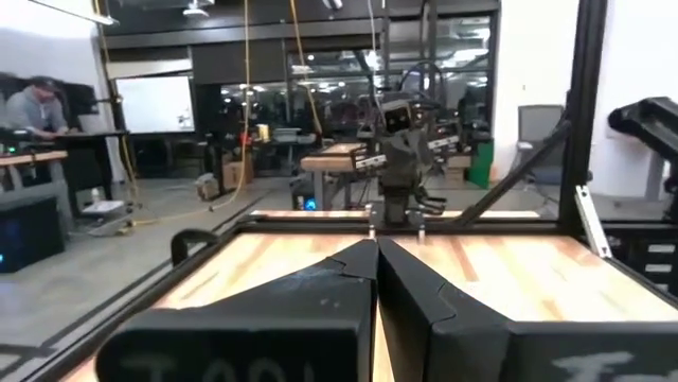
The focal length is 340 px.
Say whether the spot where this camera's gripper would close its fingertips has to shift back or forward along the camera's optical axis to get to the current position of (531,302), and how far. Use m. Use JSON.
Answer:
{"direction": "forward", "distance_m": 0.375}

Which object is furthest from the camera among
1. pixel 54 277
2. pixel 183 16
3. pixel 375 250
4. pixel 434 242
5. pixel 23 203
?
pixel 183 16

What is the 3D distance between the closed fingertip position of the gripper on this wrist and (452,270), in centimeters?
52.7

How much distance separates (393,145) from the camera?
55.4 centimetres

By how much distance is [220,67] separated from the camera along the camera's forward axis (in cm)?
403.9

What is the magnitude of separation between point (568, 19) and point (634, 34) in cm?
63.9

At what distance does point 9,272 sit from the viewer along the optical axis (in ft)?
7.58

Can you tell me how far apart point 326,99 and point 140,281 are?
107.72 inches

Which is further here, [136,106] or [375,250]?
[136,106]

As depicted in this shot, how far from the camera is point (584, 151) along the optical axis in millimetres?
680

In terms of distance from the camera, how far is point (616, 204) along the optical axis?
3.48m

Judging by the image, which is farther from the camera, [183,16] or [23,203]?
[183,16]

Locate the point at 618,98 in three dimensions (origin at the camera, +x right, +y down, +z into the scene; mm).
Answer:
(2882, -1005, 3548)

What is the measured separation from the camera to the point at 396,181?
0.73 metres

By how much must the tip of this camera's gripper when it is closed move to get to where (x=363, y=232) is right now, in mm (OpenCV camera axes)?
(38, 67, 664)

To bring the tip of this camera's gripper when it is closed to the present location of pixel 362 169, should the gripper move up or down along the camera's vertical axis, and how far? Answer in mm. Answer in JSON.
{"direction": "up", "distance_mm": 61}

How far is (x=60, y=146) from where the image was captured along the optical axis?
9.818ft

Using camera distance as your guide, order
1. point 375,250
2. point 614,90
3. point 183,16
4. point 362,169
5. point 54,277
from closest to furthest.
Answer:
point 375,250
point 362,169
point 54,277
point 614,90
point 183,16

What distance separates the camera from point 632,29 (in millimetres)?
3436

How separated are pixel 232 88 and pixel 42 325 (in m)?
2.92

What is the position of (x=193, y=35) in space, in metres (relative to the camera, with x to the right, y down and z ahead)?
(-1.768, -1.881, 4.037)

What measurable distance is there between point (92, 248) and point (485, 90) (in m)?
4.34

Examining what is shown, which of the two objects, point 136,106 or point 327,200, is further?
point 136,106

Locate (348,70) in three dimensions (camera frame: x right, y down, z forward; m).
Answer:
(0.067, -1.504, 4.170)

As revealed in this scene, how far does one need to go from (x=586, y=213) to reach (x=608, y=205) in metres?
3.61

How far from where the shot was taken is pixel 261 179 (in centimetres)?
448.0

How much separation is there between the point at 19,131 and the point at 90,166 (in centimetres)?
66.8
